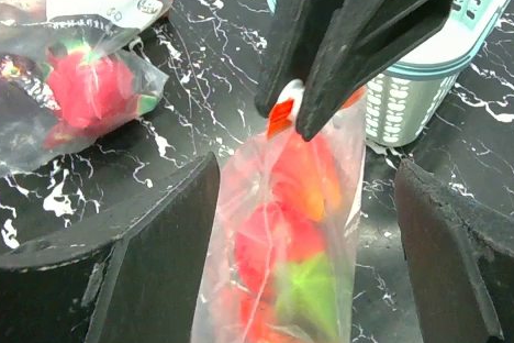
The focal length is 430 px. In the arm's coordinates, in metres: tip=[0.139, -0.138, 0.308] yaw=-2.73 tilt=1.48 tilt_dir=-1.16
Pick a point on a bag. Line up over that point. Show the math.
Bag: pixel (52, 85)
Where the gripper would land: (311, 318)
Offset right in the image ≈ -0.273 m
Offset up in the image ≈ 0.207 m
Image right, in the arm's axes = (cos(yaw), sin(yaw)) = (cos(-2.73), sin(-2.73)) = (-0.916, -0.400)
Image up, in the arm's axes = (-sin(yaw), cos(yaw)) = (0.400, -0.916)
Move = offset right · image right + offset up · image up = -0.273 · (-0.916, -0.400) + 0.207 · (0.400, -0.916) = (0.333, -0.080) m
Target = tip + move = (0.139, -0.138) + (0.333, -0.080) = (0.472, -0.218) m
Length of the move = √(0.333² + (-0.080)²) = 0.342 m
Lined up before moving (within 0.02 m)? 0.342 ≥ 0.02, so no
